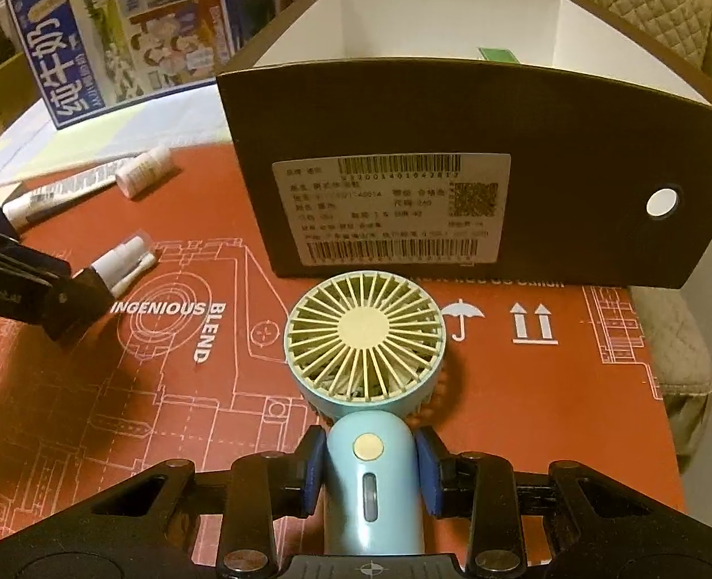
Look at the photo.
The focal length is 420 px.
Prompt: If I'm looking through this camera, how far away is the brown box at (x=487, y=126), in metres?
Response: 0.154 m

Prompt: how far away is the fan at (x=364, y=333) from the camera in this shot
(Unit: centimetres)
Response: 14.6 cm

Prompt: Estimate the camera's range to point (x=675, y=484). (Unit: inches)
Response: 5.4 in

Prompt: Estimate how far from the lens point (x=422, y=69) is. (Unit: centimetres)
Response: 14.0 cm

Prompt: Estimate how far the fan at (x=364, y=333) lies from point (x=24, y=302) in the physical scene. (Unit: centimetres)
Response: 14.8 cm

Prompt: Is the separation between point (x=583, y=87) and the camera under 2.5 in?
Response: no

